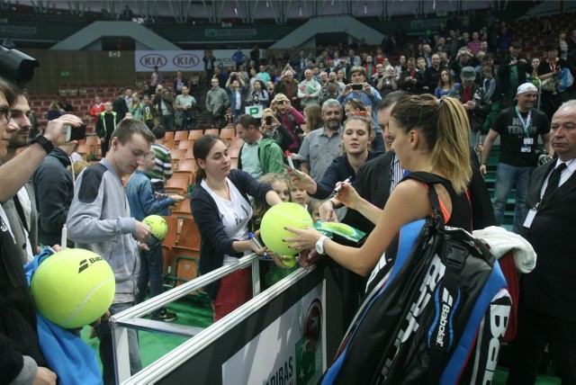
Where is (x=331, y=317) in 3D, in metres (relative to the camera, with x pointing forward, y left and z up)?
(2.27, -0.22, -0.63)

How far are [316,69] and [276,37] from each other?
12.2 metres

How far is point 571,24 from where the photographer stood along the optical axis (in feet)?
48.8

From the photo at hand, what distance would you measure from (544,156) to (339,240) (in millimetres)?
3347

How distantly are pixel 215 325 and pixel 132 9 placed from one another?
2747 centimetres

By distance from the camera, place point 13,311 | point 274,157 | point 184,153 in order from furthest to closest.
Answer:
1. point 184,153
2. point 274,157
3. point 13,311

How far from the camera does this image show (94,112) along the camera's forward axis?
14.7m

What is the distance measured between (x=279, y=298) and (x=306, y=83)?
783cm

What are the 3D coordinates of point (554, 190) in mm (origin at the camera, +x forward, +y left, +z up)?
(2404, -1411, 12)

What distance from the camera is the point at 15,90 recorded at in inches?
61.9

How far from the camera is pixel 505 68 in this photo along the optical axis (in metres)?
8.41

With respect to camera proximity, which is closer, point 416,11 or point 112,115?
point 112,115

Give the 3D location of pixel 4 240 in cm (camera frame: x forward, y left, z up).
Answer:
(114, 71, -12)

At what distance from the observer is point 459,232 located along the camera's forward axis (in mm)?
1382

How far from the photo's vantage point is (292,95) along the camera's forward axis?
31.6 ft

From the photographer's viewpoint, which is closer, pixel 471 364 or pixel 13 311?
pixel 13 311

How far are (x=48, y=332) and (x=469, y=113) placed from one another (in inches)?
239

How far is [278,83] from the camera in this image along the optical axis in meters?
9.89

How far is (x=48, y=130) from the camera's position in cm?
165

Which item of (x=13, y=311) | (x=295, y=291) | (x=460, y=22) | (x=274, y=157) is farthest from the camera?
(x=460, y=22)

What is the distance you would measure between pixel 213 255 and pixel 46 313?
1.21 meters

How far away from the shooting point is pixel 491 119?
8.42 m
